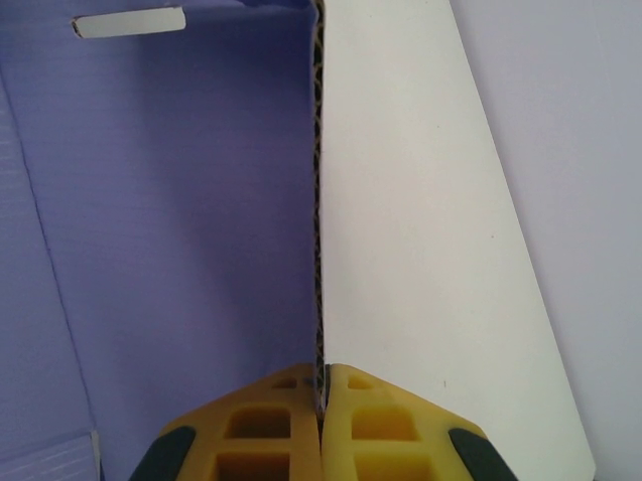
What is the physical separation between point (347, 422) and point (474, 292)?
1.165ft

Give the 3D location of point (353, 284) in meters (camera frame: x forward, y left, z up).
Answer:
(0.283, -0.023, -0.032)

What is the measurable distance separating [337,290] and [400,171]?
12.5 centimetres

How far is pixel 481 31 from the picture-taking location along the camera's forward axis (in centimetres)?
42.2

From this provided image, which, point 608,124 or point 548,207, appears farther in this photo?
point 548,207

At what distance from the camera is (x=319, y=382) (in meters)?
0.080

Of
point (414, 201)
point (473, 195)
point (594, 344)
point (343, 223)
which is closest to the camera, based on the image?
point (343, 223)

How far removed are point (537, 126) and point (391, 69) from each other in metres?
0.192

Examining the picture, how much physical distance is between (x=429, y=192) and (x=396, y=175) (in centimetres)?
4.7

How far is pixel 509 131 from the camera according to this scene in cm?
44.4

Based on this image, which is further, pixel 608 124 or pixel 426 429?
pixel 608 124

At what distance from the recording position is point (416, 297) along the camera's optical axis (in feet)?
1.080

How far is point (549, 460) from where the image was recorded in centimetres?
45.9

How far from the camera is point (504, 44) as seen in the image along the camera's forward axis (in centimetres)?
41.2

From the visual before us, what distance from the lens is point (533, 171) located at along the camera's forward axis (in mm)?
445

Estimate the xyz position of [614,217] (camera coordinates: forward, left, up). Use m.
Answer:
(0.410, -0.309, 0.024)

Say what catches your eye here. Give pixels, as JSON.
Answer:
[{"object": "slot cutout", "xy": [130, 23]}]

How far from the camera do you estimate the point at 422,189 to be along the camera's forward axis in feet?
1.156
